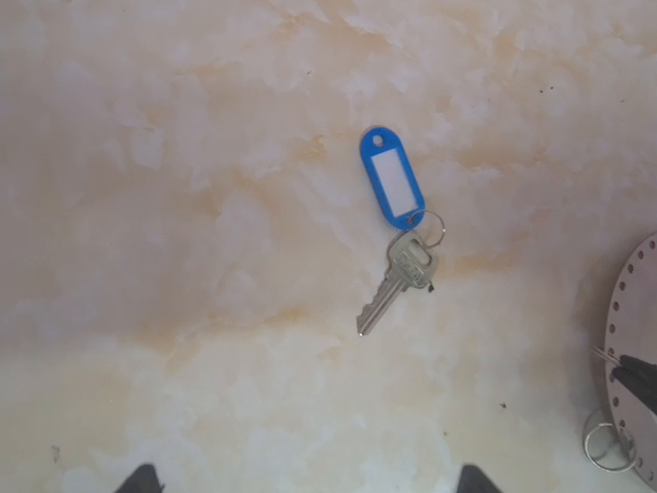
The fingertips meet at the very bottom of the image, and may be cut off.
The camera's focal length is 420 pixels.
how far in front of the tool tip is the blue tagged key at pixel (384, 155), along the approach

approximately 0.138 metres

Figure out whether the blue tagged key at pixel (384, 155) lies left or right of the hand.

right

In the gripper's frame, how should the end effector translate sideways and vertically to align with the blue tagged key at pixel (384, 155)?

right by 0.041 metres, up by 0.035 metres

